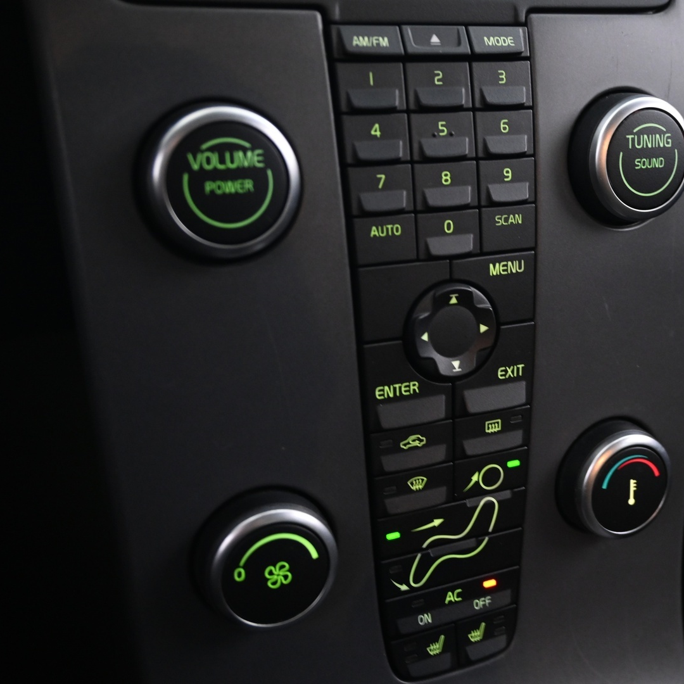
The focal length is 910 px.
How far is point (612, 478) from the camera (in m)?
0.305
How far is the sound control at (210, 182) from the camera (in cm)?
23.4
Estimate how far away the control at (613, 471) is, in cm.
31.2
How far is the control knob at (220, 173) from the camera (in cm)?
23.4
